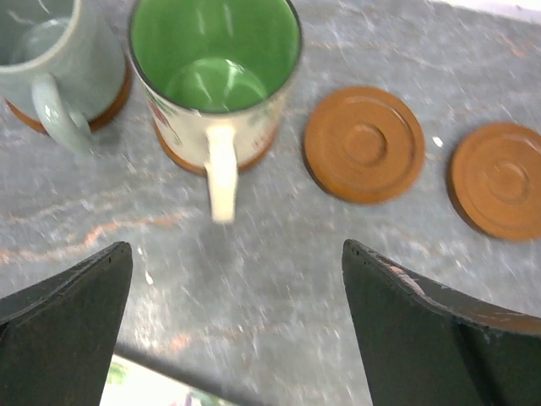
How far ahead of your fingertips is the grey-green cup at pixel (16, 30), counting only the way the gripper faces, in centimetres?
20.1 centimetres
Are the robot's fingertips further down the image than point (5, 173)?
yes
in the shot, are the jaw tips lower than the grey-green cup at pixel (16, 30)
yes
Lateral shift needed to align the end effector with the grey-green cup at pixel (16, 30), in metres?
left by 0.169 metres
